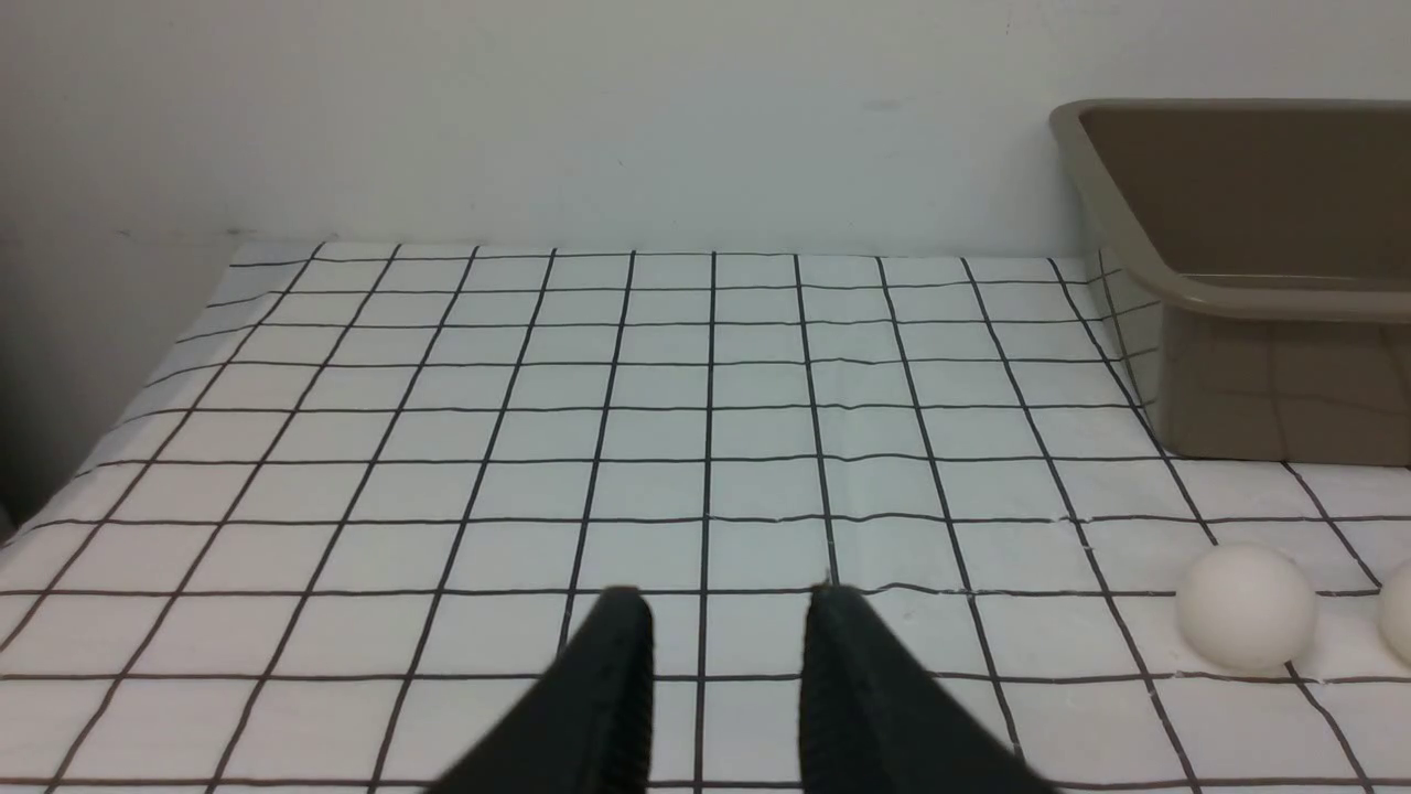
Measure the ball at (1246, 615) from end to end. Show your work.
Actual span: about 4.2 cm
Endpoints: (1246, 544), (1246, 675)
Apparent span = 675 - 544 = 131 px
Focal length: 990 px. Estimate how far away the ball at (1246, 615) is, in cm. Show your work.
Distance from the camera = focal length * actual span / apparent span = 990 * 4.2 / 131 = 31.7 cm
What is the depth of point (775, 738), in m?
0.290
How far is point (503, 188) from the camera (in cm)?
57.5
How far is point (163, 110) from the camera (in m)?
0.557
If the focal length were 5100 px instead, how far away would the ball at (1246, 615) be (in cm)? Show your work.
Distance from the camera = focal length * actual span / apparent span = 5100 * 4.2 / 131 = 163.5 cm
